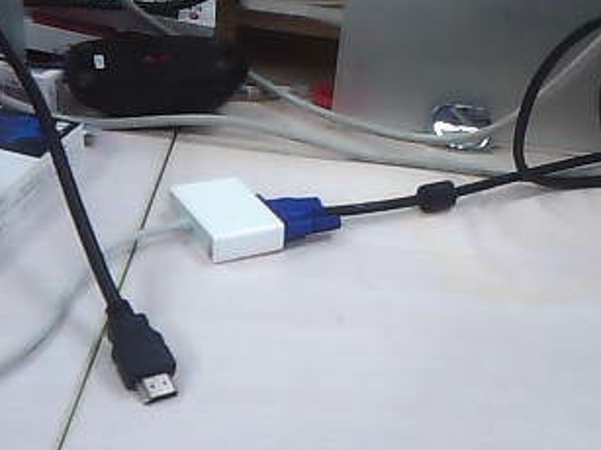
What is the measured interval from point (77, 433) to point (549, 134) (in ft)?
1.260

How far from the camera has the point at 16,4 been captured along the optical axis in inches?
22.56

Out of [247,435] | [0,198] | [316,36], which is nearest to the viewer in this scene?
[247,435]

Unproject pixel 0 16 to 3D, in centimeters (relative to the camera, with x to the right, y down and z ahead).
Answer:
(-17.9, -12.4, 56.6)

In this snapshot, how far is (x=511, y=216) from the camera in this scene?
0.516m

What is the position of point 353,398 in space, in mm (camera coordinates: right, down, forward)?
(21, 70, 354)

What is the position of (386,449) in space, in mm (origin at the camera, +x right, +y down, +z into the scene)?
(32, 85, 328)

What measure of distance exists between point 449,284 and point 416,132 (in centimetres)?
17.8

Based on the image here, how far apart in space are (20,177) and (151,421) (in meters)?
0.171

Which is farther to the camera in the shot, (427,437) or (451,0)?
(451,0)

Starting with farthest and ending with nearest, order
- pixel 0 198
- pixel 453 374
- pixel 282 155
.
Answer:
1. pixel 282 155
2. pixel 0 198
3. pixel 453 374

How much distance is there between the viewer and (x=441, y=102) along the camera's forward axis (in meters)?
0.591

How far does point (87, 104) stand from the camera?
0.557m

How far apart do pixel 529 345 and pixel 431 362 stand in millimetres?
53

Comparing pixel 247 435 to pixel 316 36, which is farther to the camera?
pixel 316 36

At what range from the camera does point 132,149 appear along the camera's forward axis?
53.8 centimetres

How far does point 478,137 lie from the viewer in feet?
1.898

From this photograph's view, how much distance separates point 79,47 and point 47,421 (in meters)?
0.301

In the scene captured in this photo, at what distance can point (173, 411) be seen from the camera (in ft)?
1.106

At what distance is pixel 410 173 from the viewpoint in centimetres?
55.3

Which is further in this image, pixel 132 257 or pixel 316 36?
pixel 316 36

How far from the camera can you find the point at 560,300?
43.9cm

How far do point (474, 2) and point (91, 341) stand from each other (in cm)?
32.5
